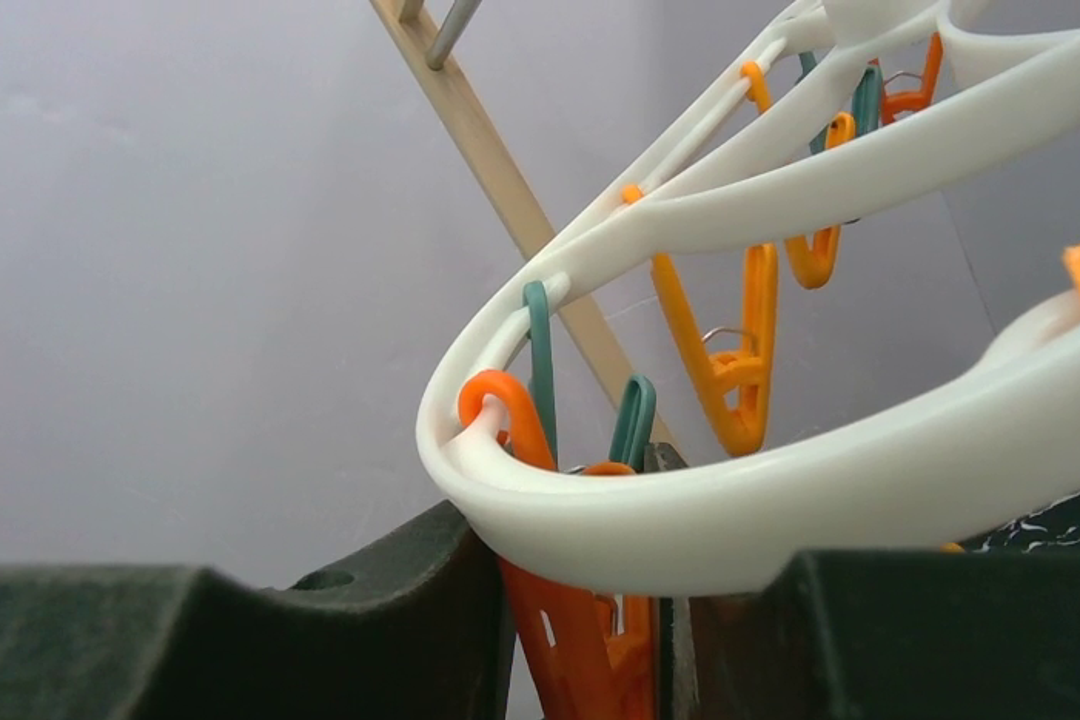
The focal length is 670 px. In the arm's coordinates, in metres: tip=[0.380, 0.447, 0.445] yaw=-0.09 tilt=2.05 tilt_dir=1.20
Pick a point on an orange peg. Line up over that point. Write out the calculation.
Orange peg: at (584, 649)
Going straight down, the gripper lands at: (585, 455)
Error right in the picture ≈ -0.002 m
Error up in the picture ≈ -0.053 m
Picture right, in the arm's axes = (cos(yaw), sin(yaw)) = (cos(-0.09), sin(-0.09)) = (0.996, -0.090)
Picture up, in the arm's axes = (-sin(yaw), cos(yaw)) = (0.090, 0.996)
Move = error right × picture right + error up × picture up = -0.002 × (0.996, -0.090) + (-0.053) × (0.090, 0.996) = (-0.007, -0.053) m
New position = tip + move = (0.380, 0.447) + (-0.007, -0.053) = (0.373, 0.394) m
Length of the move = √((-0.007)² + (-0.053)²) = 0.053 m
Lined up to begin with (within 0.02 m)? 0.053 ≥ 0.02, so no
